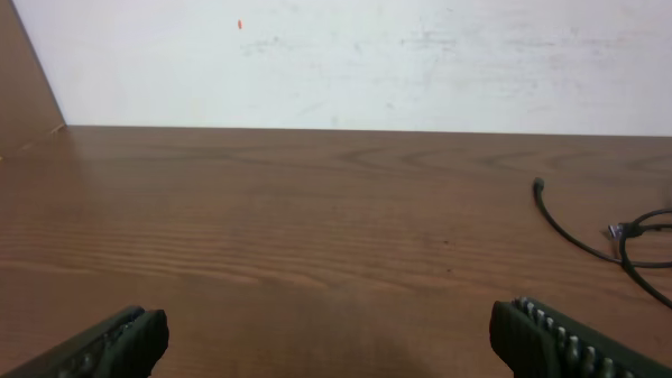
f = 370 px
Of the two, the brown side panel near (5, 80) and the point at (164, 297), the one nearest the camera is the point at (164, 297).
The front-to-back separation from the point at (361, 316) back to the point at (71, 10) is 9.9 inches.
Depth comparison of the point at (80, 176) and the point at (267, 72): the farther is the point at (267, 72).
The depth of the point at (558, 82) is 21.8 inches.
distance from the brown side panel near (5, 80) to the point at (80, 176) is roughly 8.2 inches
